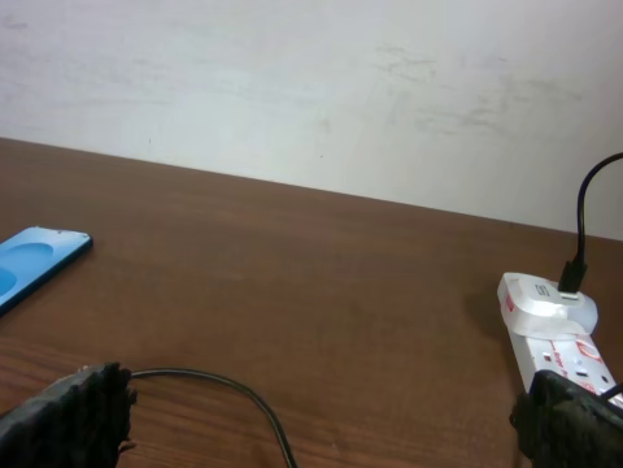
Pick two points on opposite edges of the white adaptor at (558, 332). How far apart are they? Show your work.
Actual size: about 6.8 cm
Endpoints: (511, 344), (596, 323)
Size in pixels = sqrt((596 - 511)^2 + (344 - 323)^2) = 88 px
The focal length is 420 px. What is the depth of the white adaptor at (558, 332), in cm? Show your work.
Depth = focal length * actual size / size in pixels = 420 * 6.8 / 88 = 32.5 cm
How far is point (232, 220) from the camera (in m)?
0.520
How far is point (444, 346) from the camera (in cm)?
36.5
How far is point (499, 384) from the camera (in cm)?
33.3
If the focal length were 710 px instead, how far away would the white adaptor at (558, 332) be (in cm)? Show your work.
Depth = focal length * actual size / size in pixels = 710 * 6.8 / 88 = 54.9 cm
